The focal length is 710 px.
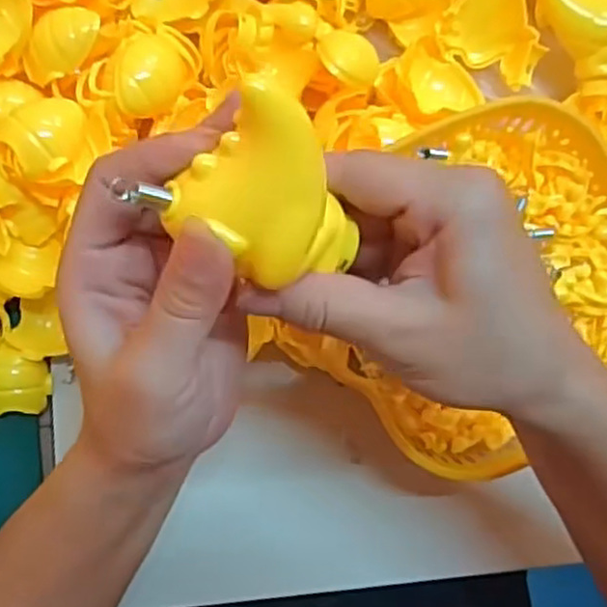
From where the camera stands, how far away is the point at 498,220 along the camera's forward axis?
9.33 inches

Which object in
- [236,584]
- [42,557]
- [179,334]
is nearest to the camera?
[179,334]

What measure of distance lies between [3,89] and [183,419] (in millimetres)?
215

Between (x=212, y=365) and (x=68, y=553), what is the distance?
0.100 meters

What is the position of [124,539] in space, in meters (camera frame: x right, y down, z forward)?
(-0.074, 0.098, 0.285)

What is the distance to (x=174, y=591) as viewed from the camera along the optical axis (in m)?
0.370

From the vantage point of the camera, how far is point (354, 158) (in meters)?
0.239

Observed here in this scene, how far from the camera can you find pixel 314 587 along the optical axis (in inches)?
15.30

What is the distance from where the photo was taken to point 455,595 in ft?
1.799

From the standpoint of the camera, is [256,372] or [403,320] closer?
[403,320]

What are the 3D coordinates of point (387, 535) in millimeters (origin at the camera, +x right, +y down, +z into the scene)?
(46, 131, 398)

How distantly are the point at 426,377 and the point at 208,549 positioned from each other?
20.1 centimetres

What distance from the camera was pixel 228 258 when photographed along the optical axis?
8.36 inches

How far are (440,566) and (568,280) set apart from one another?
170mm

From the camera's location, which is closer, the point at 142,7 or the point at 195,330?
the point at 195,330

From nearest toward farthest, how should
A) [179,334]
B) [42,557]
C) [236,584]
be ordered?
1. [179,334]
2. [42,557]
3. [236,584]

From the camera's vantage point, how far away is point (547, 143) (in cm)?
38.7

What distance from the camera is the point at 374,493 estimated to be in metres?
0.402

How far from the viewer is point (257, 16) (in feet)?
1.224

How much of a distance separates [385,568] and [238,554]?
0.270ft

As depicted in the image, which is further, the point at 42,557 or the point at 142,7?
the point at 142,7

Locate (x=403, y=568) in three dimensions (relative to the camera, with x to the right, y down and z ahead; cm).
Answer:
(5.5, 14.8, 39.5)

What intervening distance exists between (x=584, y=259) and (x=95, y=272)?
26.1 centimetres
